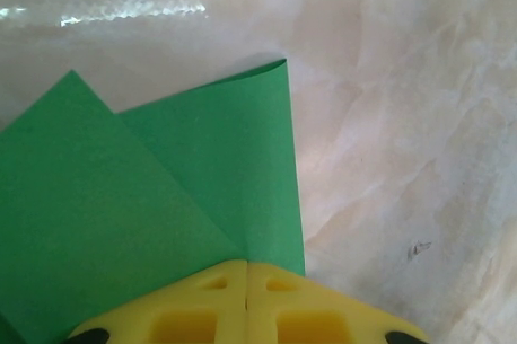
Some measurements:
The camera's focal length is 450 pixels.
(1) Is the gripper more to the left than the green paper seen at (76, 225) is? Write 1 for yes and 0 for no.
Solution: 0
